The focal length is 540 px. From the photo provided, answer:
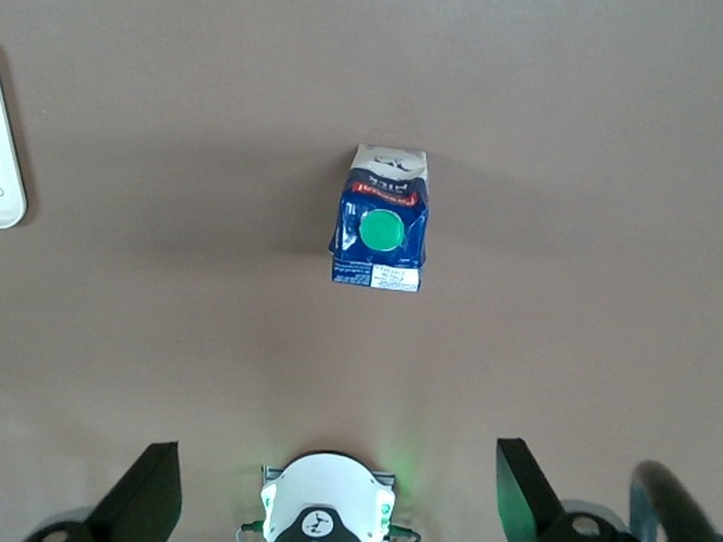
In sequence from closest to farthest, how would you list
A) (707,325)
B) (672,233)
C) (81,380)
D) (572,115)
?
(572,115)
(672,233)
(707,325)
(81,380)

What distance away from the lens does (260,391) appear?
2.356 ft

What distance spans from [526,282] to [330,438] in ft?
1.108

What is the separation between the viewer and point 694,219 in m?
0.599

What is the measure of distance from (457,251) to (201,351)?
349 millimetres

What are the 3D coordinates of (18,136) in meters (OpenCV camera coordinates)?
(-0.387, -0.152, 0.605)

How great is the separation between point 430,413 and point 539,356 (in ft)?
0.525

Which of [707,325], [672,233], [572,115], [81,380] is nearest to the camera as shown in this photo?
[572,115]

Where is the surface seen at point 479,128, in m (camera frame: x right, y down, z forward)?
(0.128, -0.155, 0.575)

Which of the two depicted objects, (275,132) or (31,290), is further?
(31,290)

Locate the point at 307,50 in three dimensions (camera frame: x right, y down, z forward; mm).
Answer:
(-57, -231, 554)

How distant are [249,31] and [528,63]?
0.959 feet

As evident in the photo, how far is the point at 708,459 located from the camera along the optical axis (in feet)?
2.369

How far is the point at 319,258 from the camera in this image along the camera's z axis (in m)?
0.642

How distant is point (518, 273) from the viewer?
25.01 inches

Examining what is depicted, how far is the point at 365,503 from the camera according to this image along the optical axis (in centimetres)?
71.7

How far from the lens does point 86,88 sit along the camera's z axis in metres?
0.581

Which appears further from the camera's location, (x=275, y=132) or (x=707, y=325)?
(x=707, y=325)

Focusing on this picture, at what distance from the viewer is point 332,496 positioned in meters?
0.696

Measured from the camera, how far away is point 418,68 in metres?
0.555

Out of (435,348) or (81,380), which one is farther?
(81,380)

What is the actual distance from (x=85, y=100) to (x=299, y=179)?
0.815ft

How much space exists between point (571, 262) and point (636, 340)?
5.48 inches
